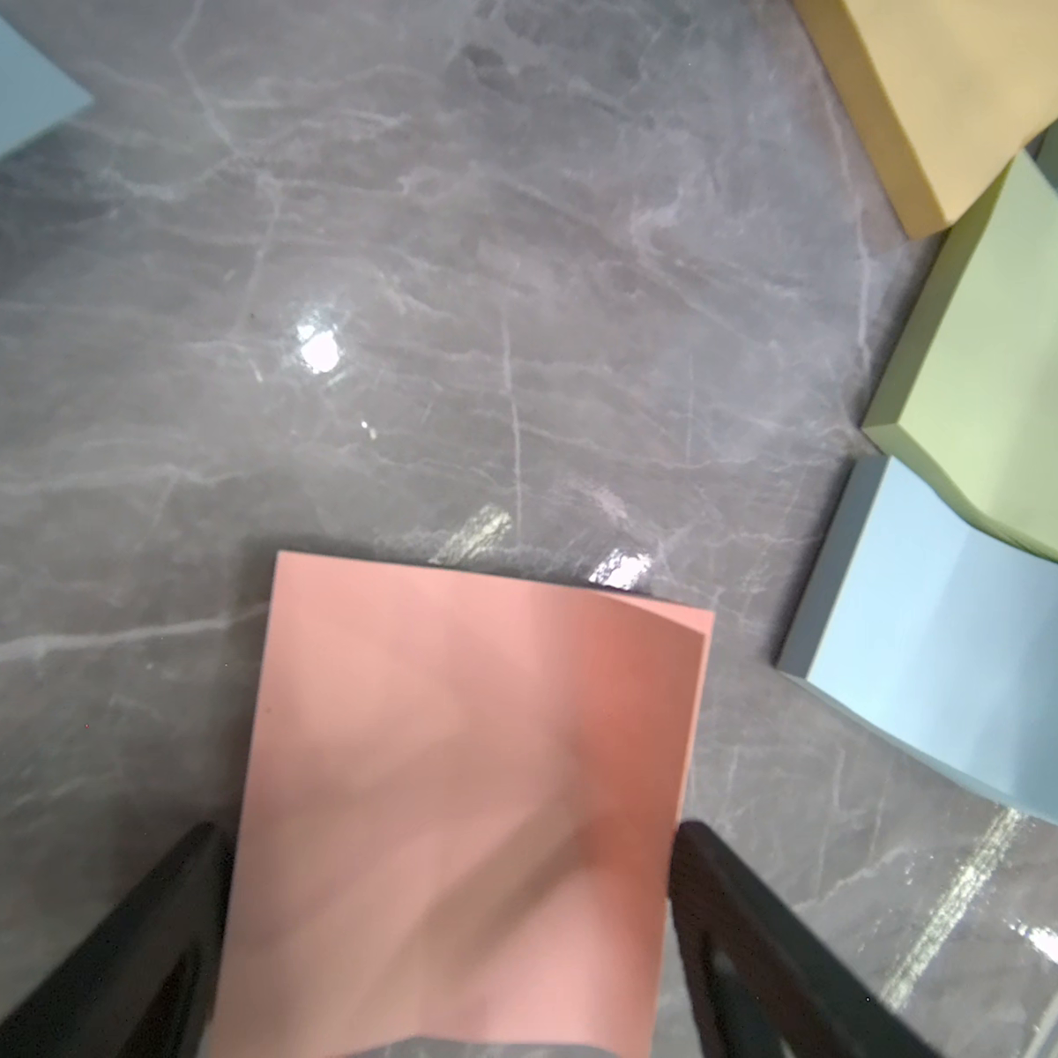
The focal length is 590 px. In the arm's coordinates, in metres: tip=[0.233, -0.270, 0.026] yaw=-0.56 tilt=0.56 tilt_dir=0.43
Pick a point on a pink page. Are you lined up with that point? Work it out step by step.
Pink page: pixel (474, 718)
Spot straight below the gripper: (440, 832)
Gap right in the image ≈ 0.007 m
Gap up in the image ≈ 0.017 m
Image right, in the arm's axes = (cos(yaw), sin(yaw)) = (cos(-0.56), sin(-0.56)) = (0.847, -0.531)
Image up, in the arm's axes = (-sin(yaw), cos(yaw)) = (0.531, 0.847)
Move = gap right * image right + gap up * image up = 0.007 * (0.847, -0.531) + 0.017 * (0.531, 0.847) = (0.015, 0.011) m
Target = tip + move = (0.233, -0.270) + (0.015, 0.011) = (0.248, -0.259) m
Distance to move = sqrt(0.015^2 + 0.011^2) = 0.019 m
Lined up (within 0.02 m)? 0.019 < 0.02, so yes
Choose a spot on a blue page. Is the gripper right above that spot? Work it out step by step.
Blue page: pixel (997, 659)
Spot straight below the gripper: (440, 832)
Gap right in the image ≈ 0.136 m
Gap up in the image ≈ 0.019 m
Image right, in the arm's axes = (cos(yaw), sin(yaw)) = (cos(-0.56), sin(-0.56)) = (0.847, -0.531)
Image up, in the arm's axes = (-sin(yaw), cos(yaw)) = (0.531, 0.847)
Move = gap right * image right + gap up * image up = 0.136 * (0.847, -0.531) + 0.019 * (0.531, 0.847) = (0.125, -0.056) m
Target = tip + move = (0.233, -0.270) + (0.125, -0.056) = (0.358, -0.326) m
Distance to move = sqrt(0.125^2 + (-0.056)^2) = 0.137 m
Lined up (within 0.02 m)? 0.137 >= 0.02, so no
